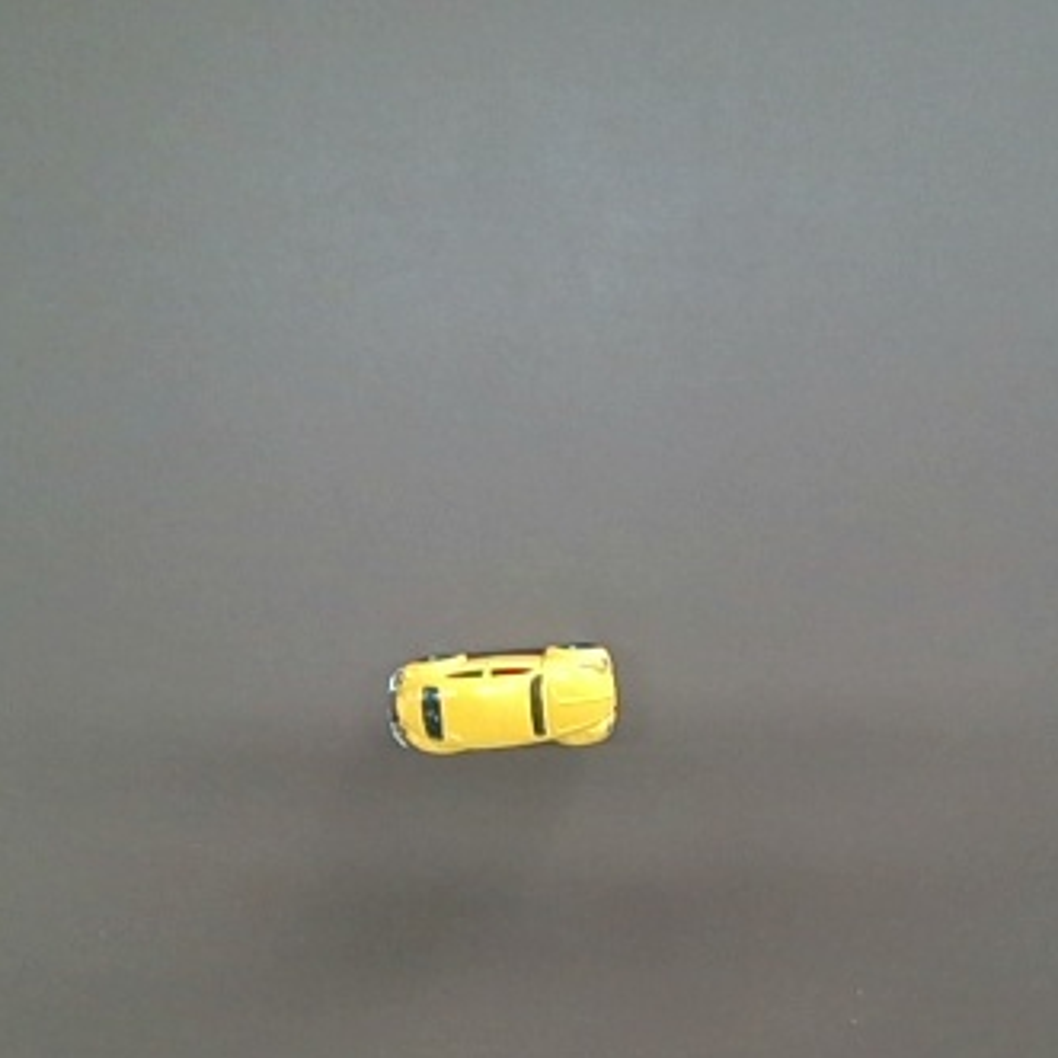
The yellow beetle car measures 0.04 m across.
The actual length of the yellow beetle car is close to 0.11 m.
